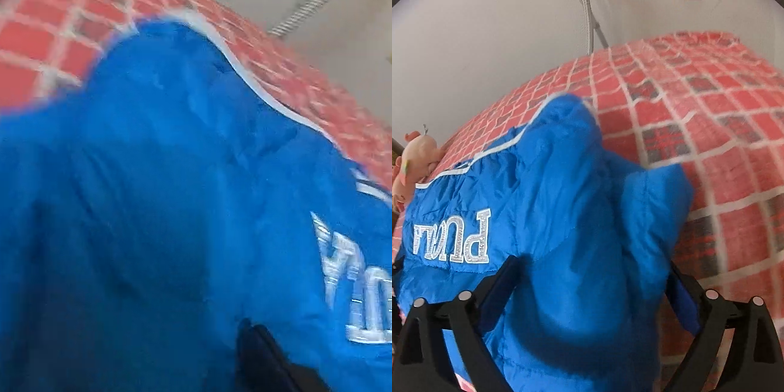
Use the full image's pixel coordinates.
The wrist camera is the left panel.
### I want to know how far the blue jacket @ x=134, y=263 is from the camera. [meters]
0.112 m

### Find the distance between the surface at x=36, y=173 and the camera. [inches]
4.6 in

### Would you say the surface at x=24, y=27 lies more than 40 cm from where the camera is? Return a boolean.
false

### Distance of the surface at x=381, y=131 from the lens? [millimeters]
692 mm

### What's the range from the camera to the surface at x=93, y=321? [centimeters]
9.9 cm

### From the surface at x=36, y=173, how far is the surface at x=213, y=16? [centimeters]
41.3 cm

